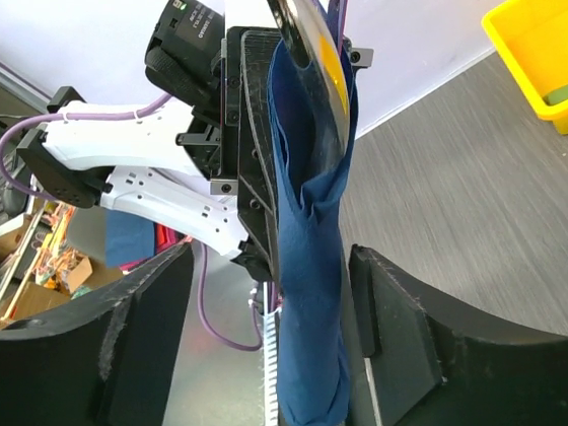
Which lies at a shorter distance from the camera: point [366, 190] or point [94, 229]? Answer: Point [366, 190]
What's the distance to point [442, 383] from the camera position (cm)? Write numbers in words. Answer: Seven centimetres
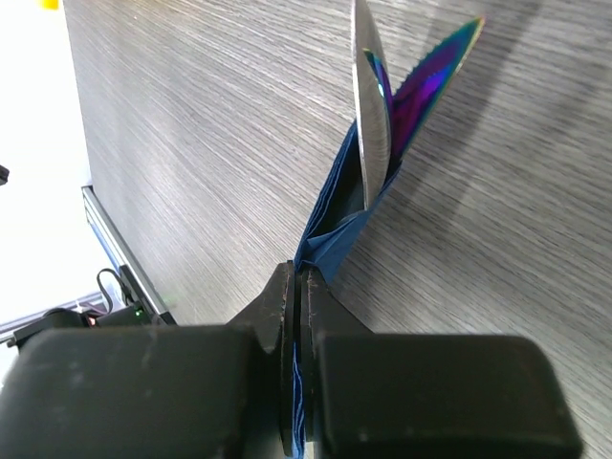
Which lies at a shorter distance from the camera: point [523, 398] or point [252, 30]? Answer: Point [523, 398]
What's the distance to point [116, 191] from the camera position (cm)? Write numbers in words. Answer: Fifty-one centimetres
